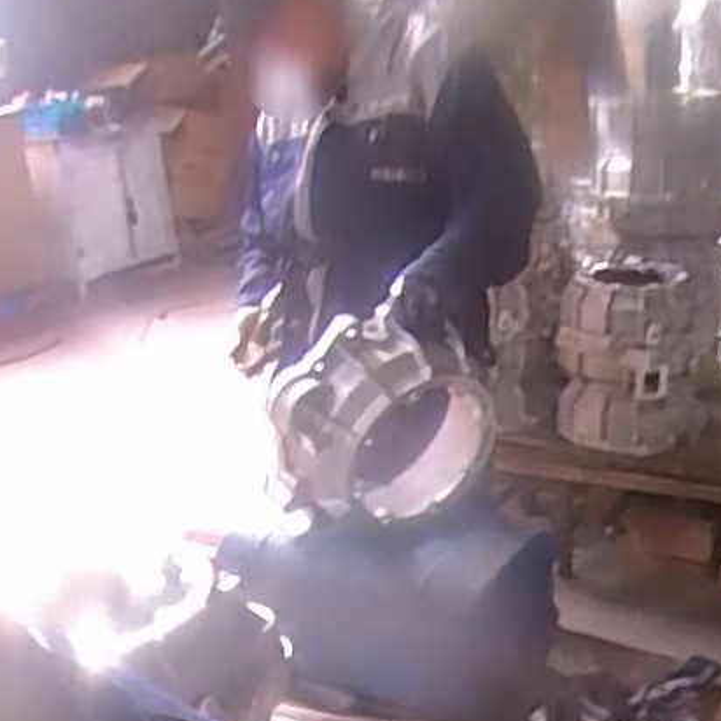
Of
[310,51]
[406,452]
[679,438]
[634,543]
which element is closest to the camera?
[406,452]

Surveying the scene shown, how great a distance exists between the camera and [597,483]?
2618 mm

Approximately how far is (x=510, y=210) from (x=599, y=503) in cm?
120.7

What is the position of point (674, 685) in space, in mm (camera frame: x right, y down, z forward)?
(435, 449, 1477)

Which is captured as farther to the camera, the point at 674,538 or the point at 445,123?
the point at 674,538

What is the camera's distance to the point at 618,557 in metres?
2.76

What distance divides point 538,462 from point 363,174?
3.435ft

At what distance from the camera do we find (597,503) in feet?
8.95

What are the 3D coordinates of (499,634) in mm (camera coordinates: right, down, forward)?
(202, 398, 1556)

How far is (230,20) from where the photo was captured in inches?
92.25

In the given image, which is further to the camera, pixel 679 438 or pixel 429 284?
pixel 679 438

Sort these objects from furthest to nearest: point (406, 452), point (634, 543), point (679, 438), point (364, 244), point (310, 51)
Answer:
point (634, 543), point (679, 438), point (310, 51), point (364, 244), point (406, 452)

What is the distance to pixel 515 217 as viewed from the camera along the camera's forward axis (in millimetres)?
1749

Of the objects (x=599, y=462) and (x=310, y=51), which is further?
(x=599, y=462)

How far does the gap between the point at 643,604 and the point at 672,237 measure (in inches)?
37.30

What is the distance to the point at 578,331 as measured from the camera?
252.4 cm

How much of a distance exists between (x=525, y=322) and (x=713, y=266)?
498 millimetres

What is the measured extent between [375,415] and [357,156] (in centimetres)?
64.1

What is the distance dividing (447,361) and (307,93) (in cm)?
81.2

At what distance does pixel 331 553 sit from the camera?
160.1cm

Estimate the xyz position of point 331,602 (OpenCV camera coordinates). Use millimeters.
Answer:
(-45, 374, 1658)

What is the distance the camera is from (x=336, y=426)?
57.08 inches

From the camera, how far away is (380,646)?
165.1cm
